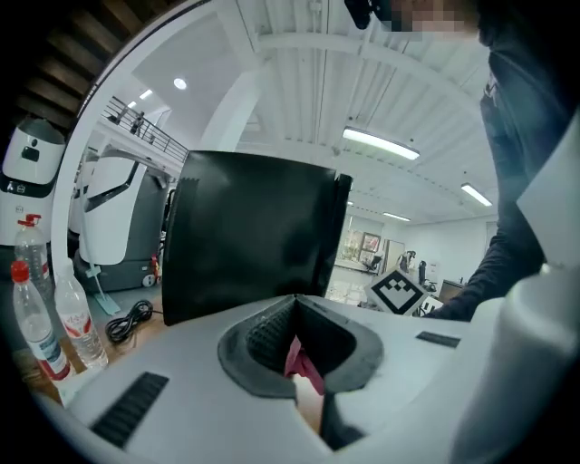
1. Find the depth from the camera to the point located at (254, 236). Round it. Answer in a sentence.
The distance between the lens and the point located at (254, 236) is 0.26 m.
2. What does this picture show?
A wide-angle view from a gripper shows a bit of pink cloth in its opening, with a large black panel, plastic bottles and a bright indoor space beyond.
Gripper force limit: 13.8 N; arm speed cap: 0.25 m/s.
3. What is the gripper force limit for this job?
13.8 N
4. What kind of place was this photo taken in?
It was taken indoors, in a large, bright room with a white ceiling and strip lights.
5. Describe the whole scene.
A pale gripper with a dark, ridged opening fills the lower part of the view, and something pink shows through the opening. Behind it stand a large black panel, some clear plastic bottles, a coiled black cable and large white and grey machines. A person in dark clothing is at the right, under a white ceiling with strip lights.
